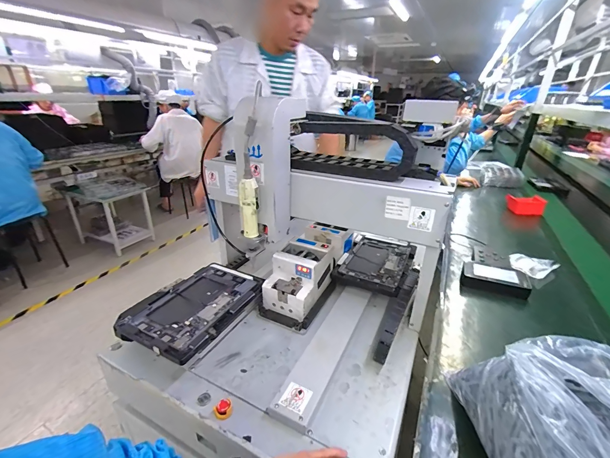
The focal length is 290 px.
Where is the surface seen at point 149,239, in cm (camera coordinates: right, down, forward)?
(-118.6, 8.3, 222.8)

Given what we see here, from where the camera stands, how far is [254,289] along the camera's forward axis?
0.733 metres

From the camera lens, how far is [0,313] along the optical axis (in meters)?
1.448

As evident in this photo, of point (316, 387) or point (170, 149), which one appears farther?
point (170, 149)

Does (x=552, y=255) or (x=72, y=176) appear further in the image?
(x=72, y=176)

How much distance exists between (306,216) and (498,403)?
506mm

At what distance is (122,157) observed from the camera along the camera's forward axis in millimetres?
2441

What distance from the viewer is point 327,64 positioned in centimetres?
116.4

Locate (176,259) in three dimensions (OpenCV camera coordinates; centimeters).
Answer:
(-94.2, 22.4, 213.6)

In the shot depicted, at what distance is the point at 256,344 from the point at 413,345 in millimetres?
371

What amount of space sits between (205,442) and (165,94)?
265.5cm

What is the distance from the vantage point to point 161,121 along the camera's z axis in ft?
7.517

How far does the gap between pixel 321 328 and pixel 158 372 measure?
36.7 centimetres

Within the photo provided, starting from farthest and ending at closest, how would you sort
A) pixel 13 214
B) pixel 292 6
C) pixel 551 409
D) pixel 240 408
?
pixel 13 214, pixel 292 6, pixel 240 408, pixel 551 409

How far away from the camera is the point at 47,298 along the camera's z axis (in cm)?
153.6

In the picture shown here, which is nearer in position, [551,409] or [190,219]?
[551,409]

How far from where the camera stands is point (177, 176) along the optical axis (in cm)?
252.7

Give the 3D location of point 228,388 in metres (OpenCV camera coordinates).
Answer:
(-0.153, 0.318, 0.583)

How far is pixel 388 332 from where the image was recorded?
60.1 cm

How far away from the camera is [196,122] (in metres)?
2.295

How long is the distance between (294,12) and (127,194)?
1590 millimetres

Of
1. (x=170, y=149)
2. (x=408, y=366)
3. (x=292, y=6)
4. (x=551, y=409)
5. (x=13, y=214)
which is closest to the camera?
(x=551, y=409)

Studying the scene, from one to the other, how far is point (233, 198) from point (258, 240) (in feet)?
0.674
